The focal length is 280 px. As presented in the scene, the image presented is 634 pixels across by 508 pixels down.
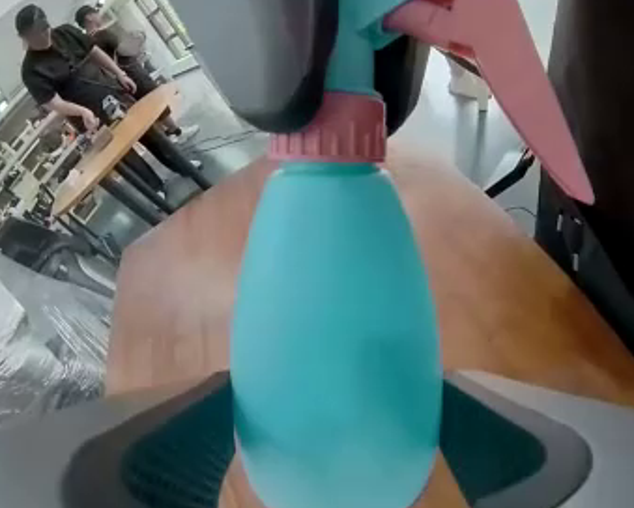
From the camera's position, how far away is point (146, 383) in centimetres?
33.6

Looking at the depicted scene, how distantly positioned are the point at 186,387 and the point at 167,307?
1.236ft

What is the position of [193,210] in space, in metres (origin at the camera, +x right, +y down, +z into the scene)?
(-0.229, -0.079, 0.500)

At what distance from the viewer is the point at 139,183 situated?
5.566 ft

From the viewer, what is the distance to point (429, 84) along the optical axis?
1.626 meters

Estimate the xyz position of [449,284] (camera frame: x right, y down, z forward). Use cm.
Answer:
(12.1, 3.0, 24.3)

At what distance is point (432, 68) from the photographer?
170.2 cm

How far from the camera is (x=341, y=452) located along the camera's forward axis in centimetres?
6.5

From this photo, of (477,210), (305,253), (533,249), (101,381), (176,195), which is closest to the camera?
(305,253)

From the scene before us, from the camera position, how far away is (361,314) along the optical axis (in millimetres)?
61

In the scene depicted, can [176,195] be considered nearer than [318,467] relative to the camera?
No

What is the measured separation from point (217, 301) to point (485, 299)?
30.5 cm

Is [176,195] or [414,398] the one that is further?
[176,195]

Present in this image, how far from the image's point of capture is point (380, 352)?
6.2cm

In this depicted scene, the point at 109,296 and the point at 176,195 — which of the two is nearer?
the point at 109,296

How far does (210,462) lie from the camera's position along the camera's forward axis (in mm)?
67

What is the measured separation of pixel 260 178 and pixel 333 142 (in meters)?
0.419

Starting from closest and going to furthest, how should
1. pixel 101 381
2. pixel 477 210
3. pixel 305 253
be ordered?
pixel 305 253 < pixel 477 210 < pixel 101 381

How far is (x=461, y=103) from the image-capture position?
1.423 metres

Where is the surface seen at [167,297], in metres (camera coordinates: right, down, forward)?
(-0.226, 0.068, 0.404)

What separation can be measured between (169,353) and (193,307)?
7.0 cm

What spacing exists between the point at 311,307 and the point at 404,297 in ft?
0.072
